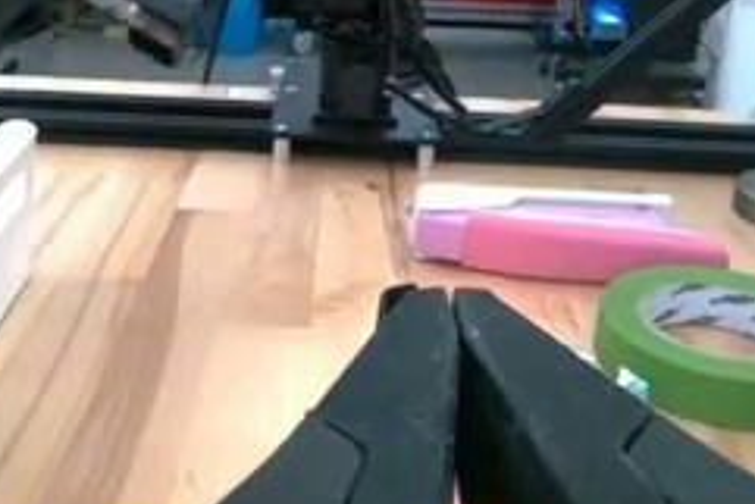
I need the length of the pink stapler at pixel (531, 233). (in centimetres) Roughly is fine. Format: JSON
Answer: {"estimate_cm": 17}
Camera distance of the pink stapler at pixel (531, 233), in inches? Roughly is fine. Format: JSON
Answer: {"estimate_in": 23}
